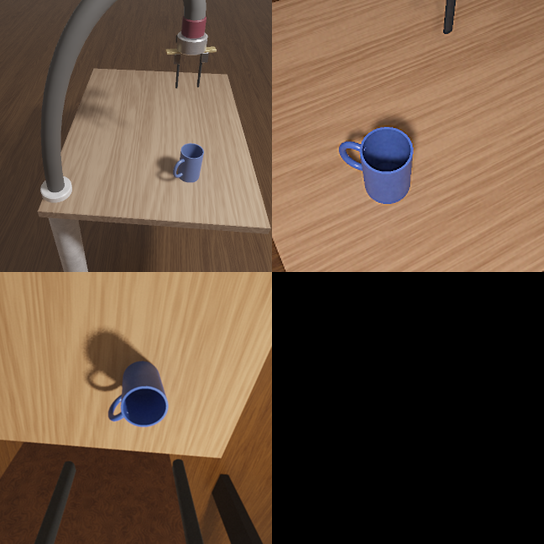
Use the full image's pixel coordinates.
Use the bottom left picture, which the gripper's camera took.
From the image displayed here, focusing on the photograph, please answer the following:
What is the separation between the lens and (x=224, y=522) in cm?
149.8

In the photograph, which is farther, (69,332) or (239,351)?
(239,351)

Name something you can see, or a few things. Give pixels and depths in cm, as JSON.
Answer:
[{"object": "mug", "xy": [140, 400], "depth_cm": 38.4}]

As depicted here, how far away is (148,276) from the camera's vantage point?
1.014ft

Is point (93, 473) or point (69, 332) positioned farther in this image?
point (93, 473)

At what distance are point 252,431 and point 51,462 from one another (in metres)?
1.241

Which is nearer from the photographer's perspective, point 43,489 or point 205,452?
point 205,452

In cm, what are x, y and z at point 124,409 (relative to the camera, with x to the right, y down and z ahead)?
(-1.7, 0.2, 32.3)

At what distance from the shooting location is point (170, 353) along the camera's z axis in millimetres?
369

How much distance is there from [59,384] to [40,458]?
60.3 centimetres

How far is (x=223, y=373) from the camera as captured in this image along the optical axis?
390 millimetres

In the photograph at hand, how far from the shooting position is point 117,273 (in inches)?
12.05

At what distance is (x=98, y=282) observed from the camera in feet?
1.021

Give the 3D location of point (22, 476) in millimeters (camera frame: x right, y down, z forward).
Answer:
(-424, 256, 792)

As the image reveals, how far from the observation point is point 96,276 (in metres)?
0.307

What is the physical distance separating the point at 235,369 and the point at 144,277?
220mm

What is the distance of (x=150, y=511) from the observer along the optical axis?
29.16 inches

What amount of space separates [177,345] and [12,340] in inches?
10.89
